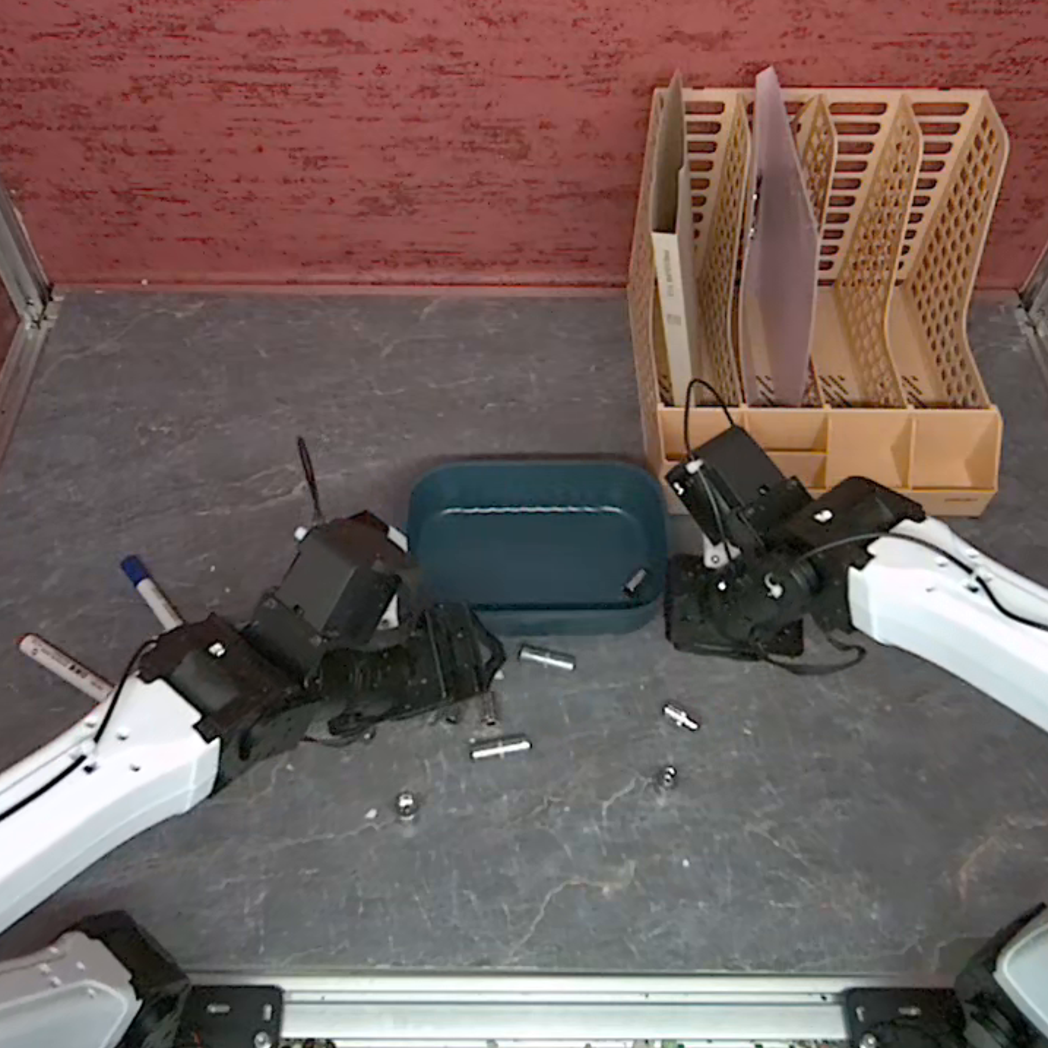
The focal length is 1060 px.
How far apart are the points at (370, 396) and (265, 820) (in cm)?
44.5
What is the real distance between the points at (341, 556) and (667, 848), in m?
0.421
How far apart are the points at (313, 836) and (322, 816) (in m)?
0.017
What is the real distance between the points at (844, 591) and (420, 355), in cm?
66.5
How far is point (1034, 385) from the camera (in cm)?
116.7
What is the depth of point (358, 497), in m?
1.053
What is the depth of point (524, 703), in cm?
92.1
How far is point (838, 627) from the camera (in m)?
0.608
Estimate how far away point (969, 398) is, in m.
1.064
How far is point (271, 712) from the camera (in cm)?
57.3
